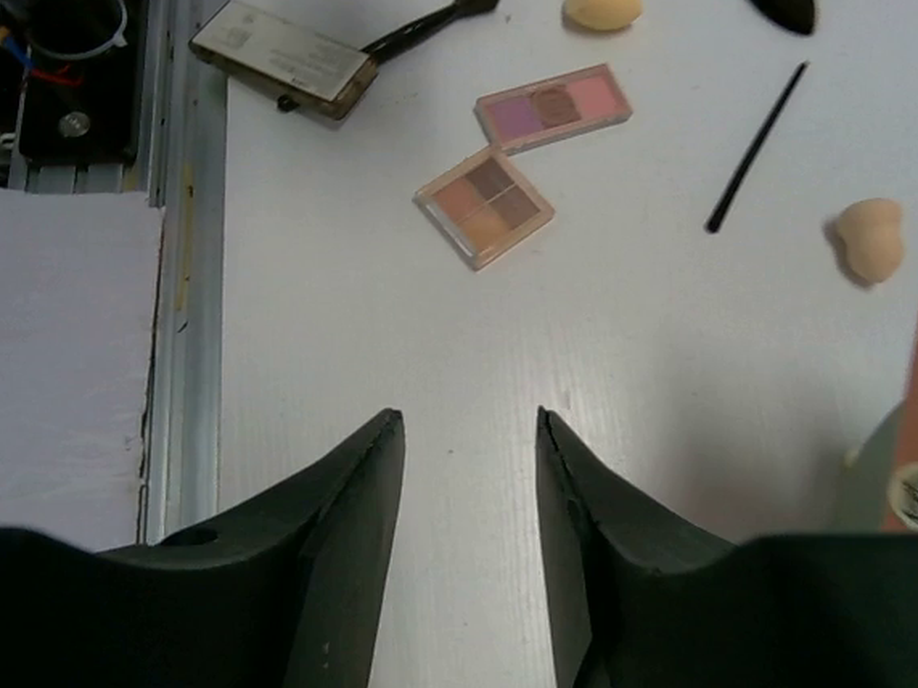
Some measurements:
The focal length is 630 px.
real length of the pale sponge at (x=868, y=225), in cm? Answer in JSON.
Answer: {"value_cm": 5}
